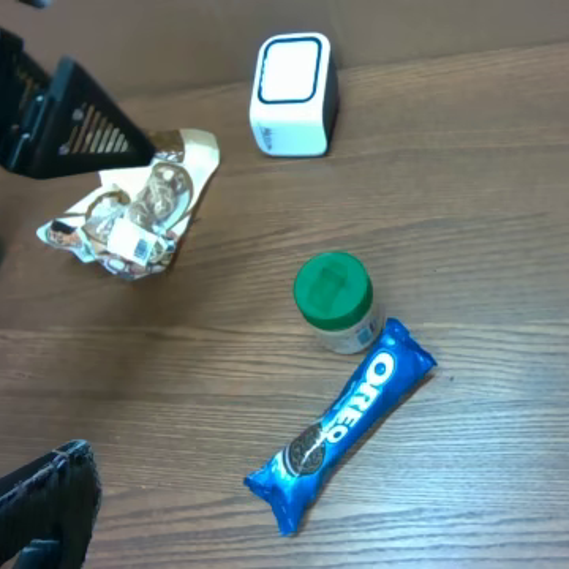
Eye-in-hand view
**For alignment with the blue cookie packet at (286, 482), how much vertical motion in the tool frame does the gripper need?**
In the wrist camera image, the vertical offset of the blue cookie packet from the gripper's pointing line is 24.4 centimeters down.

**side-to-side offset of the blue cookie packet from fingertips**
To be in line with the blue cookie packet, the fingertips should slide 4.6 centimeters to the left.

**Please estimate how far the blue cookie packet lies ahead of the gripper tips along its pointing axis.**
Measured along the approach axis, the fingertips are short of the blue cookie packet by 23.2 centimeters.

